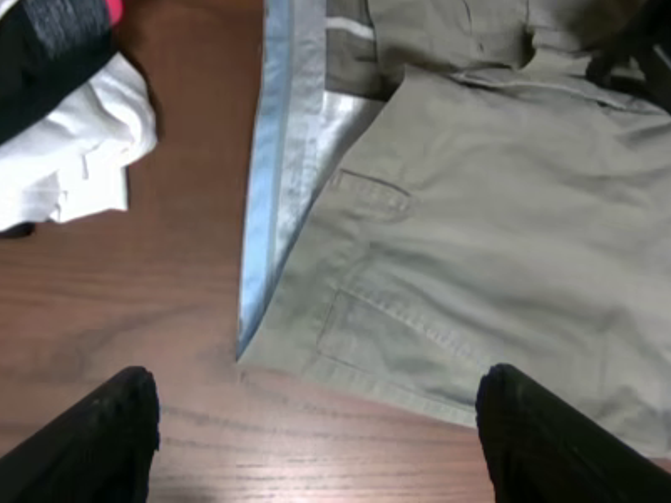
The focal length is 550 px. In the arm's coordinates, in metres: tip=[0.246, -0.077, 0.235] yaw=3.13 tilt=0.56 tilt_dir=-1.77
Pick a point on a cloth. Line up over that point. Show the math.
Cloth: at (51, 177)
Spot straight below the gripper: (272, 292)
Gap right in the image ≈ -0.124 m
Gap up in the image ≈ 0.064 m
Image right, in the arm's axes = (cos(yaw), sin(yaw)) = (cos(3.13), sin(3.13)) = (-1.000, 0.012)
Image up, in the arm's axes = (-sin(yaw), cos(yaw)) = (-0.012, -1.000)
Move = gap right · image right + gap up · image up = -0.124 · (-1.000, 0.012) + 0.064 · (-0.012, -1.000) = (0.123, -0.065) m
New position = tip + move = (0.246, -0.077) + (0.123, -0.065) = (0.369, -0.142) m
Distance to move = √(0.123² + (-0.065)²) = 0.139 m
Already lined up (within 0.02 m)? 0.139 ≥ 0.02, so no
